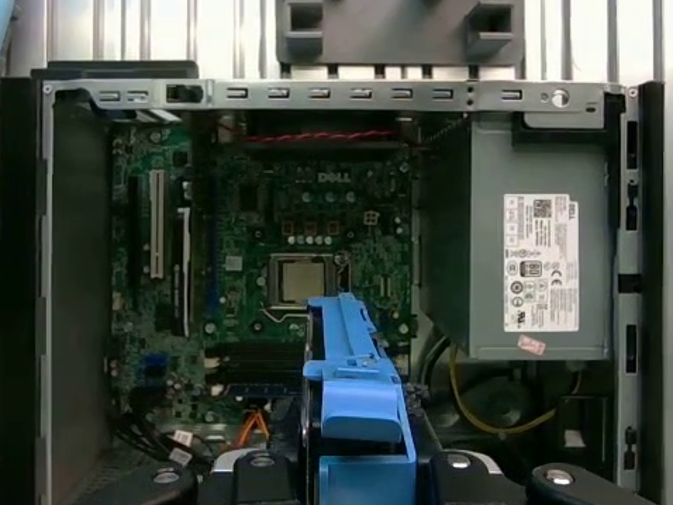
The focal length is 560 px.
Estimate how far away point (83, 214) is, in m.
0.38
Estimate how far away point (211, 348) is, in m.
0.44
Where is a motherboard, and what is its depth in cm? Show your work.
Pixel: (217, 308)
Edge pixels: (113, 276), (412, 277)
Apparent span = √((412 − 113)² + (277 − 276)²) = 299 px
True span ≈ 24.2 cm
Depth = focal length × true span / apparent span = 560 × 24.2 / 299 = 45.3 cm
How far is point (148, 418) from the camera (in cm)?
44.0
